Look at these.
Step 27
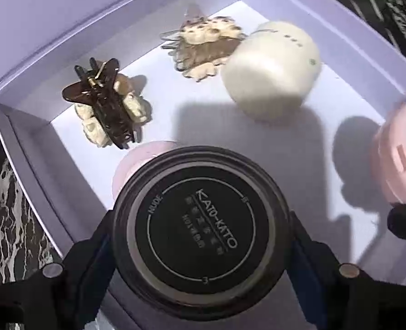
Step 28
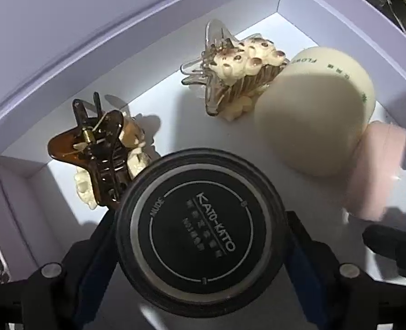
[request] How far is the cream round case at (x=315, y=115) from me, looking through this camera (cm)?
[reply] Around 10.8 centimeters
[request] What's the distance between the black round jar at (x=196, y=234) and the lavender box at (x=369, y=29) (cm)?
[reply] Around 15.1 centimeters
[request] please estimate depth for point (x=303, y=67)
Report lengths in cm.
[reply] Around 11.2 centimeters
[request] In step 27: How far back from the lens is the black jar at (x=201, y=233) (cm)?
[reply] Around 9.4 centimeters
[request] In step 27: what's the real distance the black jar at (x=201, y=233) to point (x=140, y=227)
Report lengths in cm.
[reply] Around 2.1 centimeters
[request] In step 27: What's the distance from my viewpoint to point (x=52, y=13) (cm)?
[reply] Around 12.3 centimeters
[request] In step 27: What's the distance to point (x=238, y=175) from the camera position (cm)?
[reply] Around 10.2 centimeters
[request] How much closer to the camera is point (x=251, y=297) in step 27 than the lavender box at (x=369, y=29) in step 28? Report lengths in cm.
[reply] 4.5 centimeters
